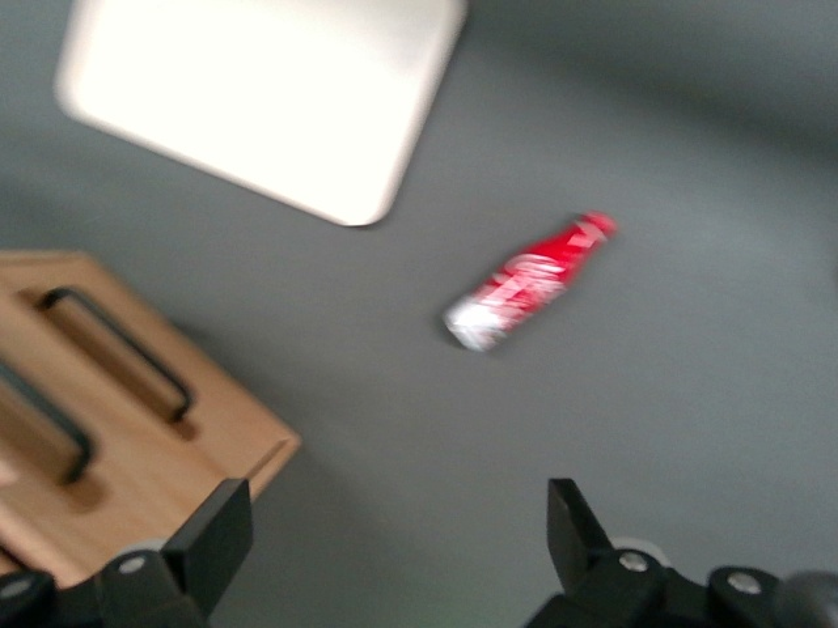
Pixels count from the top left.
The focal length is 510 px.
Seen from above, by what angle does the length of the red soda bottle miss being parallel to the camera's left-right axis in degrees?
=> 39
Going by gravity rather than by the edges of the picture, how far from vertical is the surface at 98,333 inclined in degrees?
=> 67
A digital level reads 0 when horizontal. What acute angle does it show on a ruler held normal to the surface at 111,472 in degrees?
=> 4
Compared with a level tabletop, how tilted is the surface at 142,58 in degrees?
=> 0
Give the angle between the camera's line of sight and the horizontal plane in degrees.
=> 80
